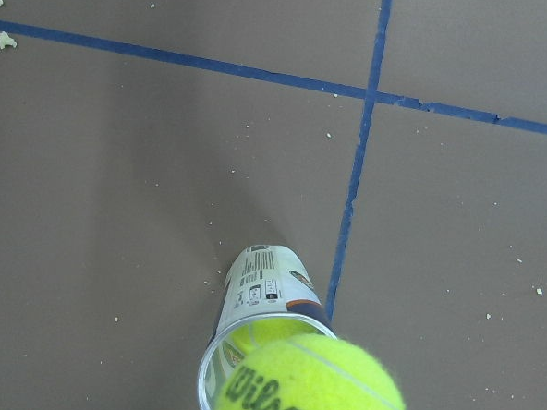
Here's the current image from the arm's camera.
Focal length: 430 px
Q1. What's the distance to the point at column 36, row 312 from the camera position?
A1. 415 mm.

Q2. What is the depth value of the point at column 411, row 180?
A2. 416 mm.

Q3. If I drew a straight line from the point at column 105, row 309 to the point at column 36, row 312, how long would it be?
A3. 66 mm.

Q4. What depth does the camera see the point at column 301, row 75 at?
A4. 403 mm.

